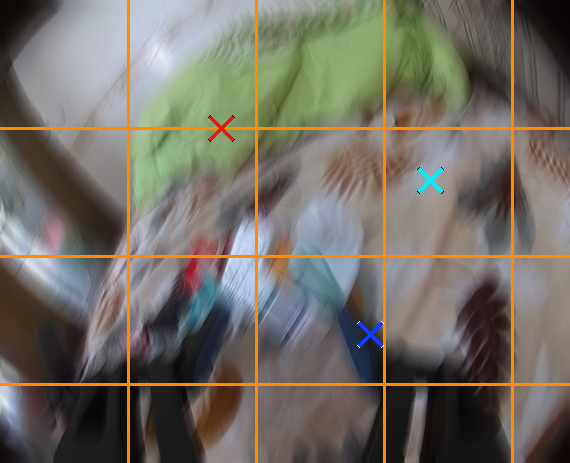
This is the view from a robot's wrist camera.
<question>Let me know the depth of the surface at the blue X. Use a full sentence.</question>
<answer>Looking through the camera, the surface at the blue X is about 8.4 centimeters away.</answer>
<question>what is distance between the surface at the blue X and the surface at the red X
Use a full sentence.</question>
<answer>The straight-line distance between the surface at the blue X and the surface at the red X is 47.7 centimeters.</answer>
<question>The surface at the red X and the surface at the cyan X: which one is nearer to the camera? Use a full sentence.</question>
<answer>The nearer to the camera, of the surface at the red X and the surface at the cyan X, is the surface at the cyan X.</answer>
